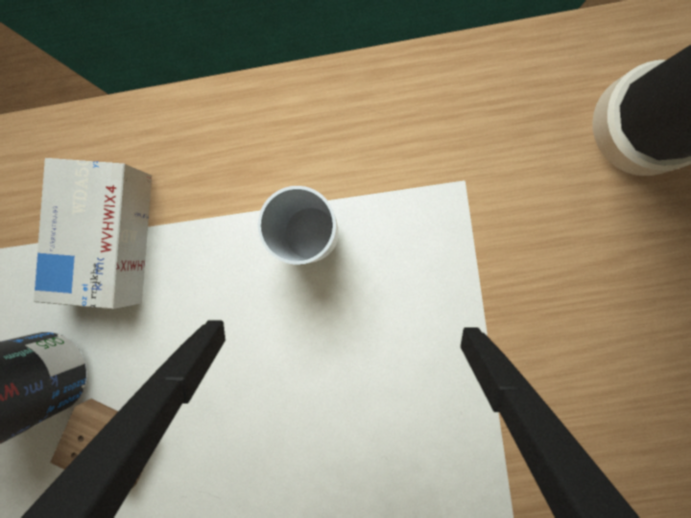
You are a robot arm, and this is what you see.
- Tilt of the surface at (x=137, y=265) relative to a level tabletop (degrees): 90
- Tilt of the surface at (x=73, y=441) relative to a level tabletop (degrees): 1
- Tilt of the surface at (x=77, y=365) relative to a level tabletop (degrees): 90
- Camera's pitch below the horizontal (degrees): 88
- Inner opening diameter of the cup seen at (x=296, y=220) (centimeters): 4.8
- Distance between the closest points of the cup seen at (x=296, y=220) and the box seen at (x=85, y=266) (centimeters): 12.1
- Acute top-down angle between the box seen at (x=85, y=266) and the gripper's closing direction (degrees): 87
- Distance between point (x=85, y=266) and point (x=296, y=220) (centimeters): 16.8
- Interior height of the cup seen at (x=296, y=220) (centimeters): 7.2
